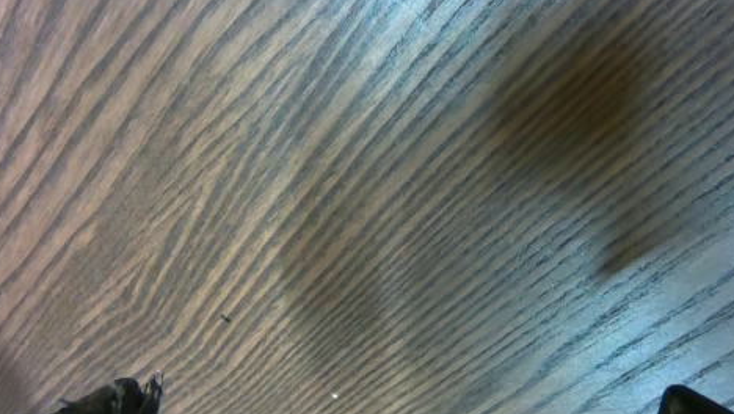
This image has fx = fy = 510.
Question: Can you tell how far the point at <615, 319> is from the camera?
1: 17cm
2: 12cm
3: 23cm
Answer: 2

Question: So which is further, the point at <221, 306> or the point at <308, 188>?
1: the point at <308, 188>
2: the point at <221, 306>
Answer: 2

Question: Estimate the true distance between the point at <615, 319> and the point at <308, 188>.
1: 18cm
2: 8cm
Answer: 2

